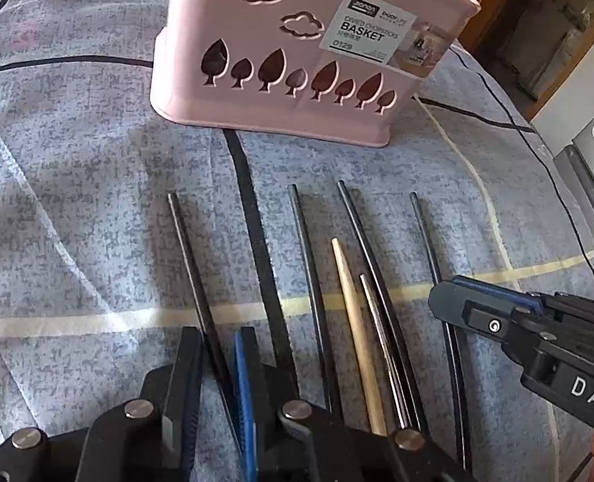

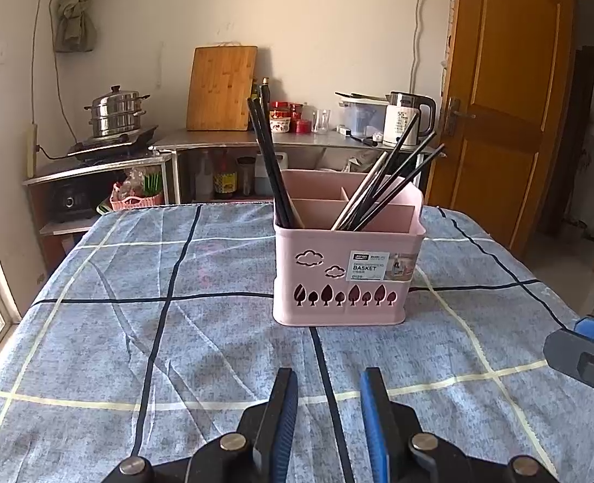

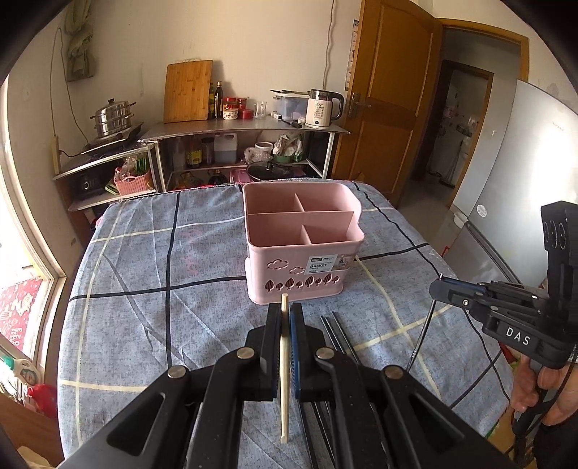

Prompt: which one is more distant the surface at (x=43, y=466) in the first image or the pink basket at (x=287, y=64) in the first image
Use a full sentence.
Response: Out of the surface at (x=43, y=466) in the first image and the pink basket at (x=287, y=64) in the first image, the one further from the camera is the pink basket at (x=287, y=64) in the first image.

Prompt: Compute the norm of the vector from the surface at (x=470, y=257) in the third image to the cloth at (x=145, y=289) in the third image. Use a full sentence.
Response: The distance of the surface at (x=470, y=257) in the third image from the cloth at (x=145, y=289) in the third image is about 1184 millimetres.

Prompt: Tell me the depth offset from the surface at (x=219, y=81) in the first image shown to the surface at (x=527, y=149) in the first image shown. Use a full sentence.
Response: The surface at (x=527, y=149) in the first image shown sits deeper in the scene than the surface at (x=219, y=81) in the first image shown, by 167 millimetres.

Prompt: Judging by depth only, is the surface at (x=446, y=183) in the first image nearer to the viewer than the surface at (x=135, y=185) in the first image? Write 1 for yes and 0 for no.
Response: 0

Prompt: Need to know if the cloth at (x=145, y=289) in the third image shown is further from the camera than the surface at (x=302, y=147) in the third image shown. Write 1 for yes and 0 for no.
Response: 0

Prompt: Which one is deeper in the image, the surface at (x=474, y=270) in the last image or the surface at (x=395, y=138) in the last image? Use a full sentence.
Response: When the surface at (x=395, y=138) in the last image and the surface at (x=474, y=270) in the last image are compared by camera distance, the farther is the surface at (x=395, y=138) in the last image.

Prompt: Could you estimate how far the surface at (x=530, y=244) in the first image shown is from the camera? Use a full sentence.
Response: Measured from the camera, the surface at (x=530, y=244) in the first image shown is 240 millimetres away.

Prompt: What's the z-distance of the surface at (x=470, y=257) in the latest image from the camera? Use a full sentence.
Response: The camera is separated from the surface at (x=470, y=257) in the latest image by 774 millimetres.

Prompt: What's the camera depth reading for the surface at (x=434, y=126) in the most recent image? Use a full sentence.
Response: The distance between the camera and the surface at (x=434, y=126) in the most recent image comes out to 2275 millimetres.

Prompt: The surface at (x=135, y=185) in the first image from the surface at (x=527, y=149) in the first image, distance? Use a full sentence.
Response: The distance from the surface at (x=135, y=185) in the first image to the surface at (x=527, y=149) in the first image is 381 millimetres.

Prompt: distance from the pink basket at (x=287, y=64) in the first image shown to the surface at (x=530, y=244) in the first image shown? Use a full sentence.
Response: Between the pink basket at (x=287, y=64) in the first image shown and the surface at (x=530, y=244) in the first image shown, the distance is 217 millimetres.

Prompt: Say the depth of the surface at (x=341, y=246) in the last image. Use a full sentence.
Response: Seen from the camera, the surface at (x=341, y=246) in the last image lies at a depth of 268 millimetres.

